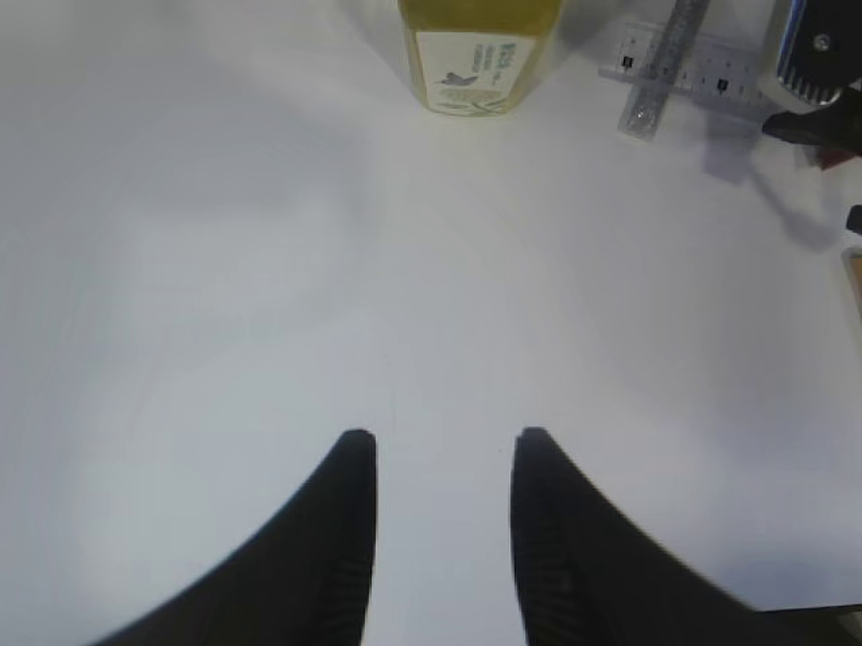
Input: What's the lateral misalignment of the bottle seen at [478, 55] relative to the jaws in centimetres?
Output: 1.5 right
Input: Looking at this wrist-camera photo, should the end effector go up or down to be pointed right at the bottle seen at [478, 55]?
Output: up
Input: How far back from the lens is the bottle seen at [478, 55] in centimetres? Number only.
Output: 25.9
